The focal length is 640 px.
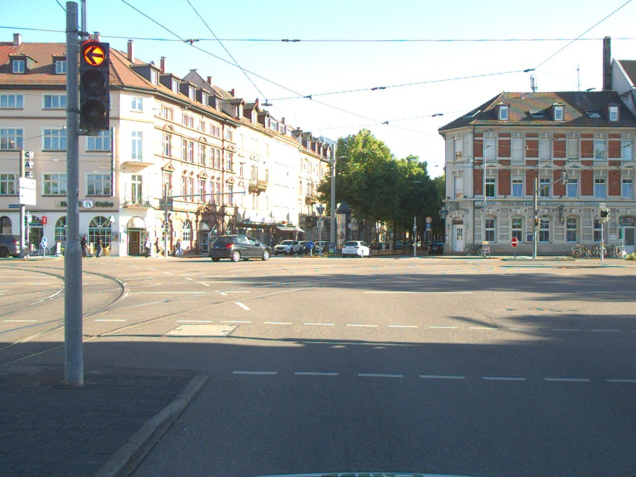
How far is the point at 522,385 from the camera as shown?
671 cm

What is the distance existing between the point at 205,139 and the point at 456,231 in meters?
28.6

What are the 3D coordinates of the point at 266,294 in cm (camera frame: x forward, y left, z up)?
(1596, 127, -133)

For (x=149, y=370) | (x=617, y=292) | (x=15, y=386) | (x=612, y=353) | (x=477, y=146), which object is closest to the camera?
(x=15, y=386)

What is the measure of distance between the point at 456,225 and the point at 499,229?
384 centimetres

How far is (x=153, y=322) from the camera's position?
1065 centimetres

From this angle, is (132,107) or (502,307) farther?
(132,107)

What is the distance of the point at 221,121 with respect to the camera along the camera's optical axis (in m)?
72.5

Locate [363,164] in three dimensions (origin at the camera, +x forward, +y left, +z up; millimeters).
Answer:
(67753, -4770, 7445)

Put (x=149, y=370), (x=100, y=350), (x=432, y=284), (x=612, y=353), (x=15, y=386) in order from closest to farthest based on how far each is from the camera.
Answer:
1. (x=15, y=386)
2. (x=149, y=370)
3. (x=100, y=350)
4. (x=612, y=353)
5. (x=432, y=284)

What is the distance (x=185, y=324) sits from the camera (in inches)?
413

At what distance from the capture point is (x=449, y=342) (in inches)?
360

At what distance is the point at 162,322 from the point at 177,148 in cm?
5513

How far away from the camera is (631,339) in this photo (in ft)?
32.1

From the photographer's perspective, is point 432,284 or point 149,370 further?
point 432,284

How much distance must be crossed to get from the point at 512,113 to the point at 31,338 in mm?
55627

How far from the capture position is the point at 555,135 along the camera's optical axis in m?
57.4

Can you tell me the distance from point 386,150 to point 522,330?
60.2 meters

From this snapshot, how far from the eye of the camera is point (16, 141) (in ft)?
190

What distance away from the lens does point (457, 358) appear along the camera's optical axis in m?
8.02

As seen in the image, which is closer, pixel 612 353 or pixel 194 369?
pixel 194 369

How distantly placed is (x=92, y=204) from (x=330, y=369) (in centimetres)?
5444

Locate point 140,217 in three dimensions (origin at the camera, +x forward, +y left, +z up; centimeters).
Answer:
(5868, 1603, 183)
